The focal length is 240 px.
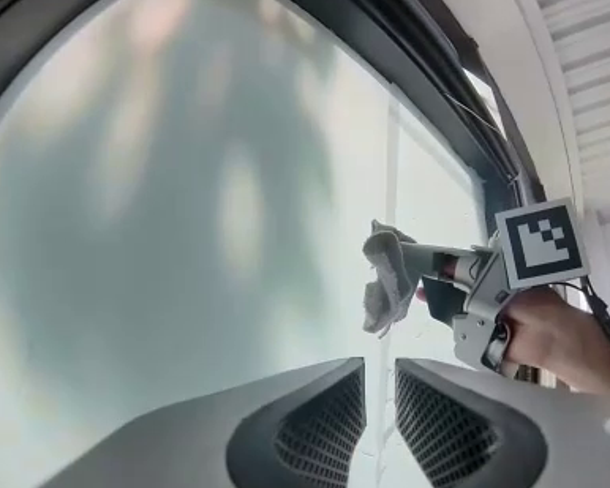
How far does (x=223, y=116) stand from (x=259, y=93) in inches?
1.98

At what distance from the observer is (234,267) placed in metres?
0.188

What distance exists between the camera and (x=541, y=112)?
0.920 metres

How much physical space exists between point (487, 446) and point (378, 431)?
0.233 meters

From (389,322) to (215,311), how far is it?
176 mm

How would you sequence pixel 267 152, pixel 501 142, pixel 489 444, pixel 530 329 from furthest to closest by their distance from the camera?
1. pixel 501 142
2. pixel 267 152
3. pixel 530 329
4. pixel 489 444

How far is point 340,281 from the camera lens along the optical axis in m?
0.235

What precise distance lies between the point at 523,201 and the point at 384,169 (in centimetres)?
52.4

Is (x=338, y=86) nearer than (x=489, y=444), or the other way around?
(x=489, y=444)

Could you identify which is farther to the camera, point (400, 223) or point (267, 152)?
point (400, 223)

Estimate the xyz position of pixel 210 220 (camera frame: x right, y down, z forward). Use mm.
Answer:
(-72, -18, 185)

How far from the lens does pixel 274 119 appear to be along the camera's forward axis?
228 millimetres

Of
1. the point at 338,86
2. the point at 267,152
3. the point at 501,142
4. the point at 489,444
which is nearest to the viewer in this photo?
the point at 489,444

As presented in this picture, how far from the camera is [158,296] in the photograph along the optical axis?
158 mm

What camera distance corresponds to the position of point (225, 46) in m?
0.211

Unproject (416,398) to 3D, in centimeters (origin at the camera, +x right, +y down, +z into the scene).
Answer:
(4.2, 6.6, 8.2)

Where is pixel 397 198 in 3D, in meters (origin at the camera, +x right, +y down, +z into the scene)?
(0.126, -0.065, 0.310)

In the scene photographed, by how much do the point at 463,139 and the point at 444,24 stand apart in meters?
0.859

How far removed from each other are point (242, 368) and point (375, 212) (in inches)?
8.51

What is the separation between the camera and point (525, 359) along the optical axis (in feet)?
0.448

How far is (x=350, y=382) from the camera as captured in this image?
0.308 ft

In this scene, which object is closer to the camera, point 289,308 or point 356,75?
point 289,308

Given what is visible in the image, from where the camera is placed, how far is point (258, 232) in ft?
0.664
